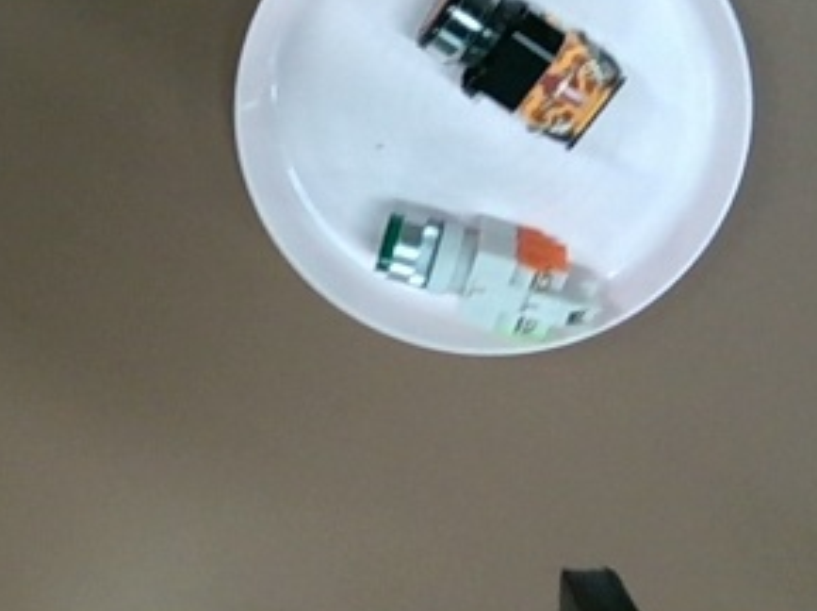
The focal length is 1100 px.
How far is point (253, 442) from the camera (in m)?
0.478
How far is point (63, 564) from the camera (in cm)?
51.8
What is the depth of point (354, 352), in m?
0.456
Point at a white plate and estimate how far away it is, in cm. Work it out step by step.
Location: (354, 125)
Endpoints: (236, 108), (750, 108)
Size in the image = 750 − 236 = 514 px
True size ≈ 18.6 cm
Depth = focal length × true size / size in the image = 1100 × 18.6 / 514 = 39.8 cm
